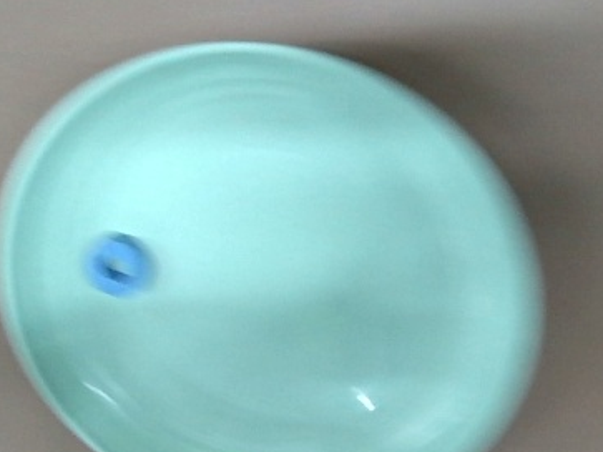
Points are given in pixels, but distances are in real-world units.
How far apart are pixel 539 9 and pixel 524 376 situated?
14.0 centimetres

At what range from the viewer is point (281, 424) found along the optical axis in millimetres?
278

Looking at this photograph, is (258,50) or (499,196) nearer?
(258,50)

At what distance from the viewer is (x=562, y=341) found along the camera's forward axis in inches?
9.95

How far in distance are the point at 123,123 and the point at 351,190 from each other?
86mm

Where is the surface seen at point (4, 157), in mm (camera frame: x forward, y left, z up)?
(255, 118, 27)

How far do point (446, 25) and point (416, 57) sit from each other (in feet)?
0.04

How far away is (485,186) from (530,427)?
0.12 meters

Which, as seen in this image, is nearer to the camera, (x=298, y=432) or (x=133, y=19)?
(x=133, y=19)

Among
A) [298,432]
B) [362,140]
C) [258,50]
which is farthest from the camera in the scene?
[298,432]

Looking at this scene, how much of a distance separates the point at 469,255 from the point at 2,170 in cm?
18.4

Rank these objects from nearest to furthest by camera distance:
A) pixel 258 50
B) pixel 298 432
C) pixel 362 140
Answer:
pixel 258 50, pixel 362 140, pixel 298 432

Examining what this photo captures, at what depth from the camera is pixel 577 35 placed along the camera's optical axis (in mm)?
213

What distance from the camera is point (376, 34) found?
0.22m

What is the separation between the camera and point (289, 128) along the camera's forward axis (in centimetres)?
23.1

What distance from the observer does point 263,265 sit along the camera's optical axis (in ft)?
0.83

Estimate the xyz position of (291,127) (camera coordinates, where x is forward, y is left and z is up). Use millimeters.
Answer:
(230, 4, 35)

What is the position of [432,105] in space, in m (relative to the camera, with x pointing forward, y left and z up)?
(0.227, -0.045, 0.041)

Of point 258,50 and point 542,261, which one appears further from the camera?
point 542,261

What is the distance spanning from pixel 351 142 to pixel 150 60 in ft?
0.24

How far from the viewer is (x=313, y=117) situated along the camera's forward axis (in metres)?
0.23

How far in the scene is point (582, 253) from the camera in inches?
9.40

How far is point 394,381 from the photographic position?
0.856 ft
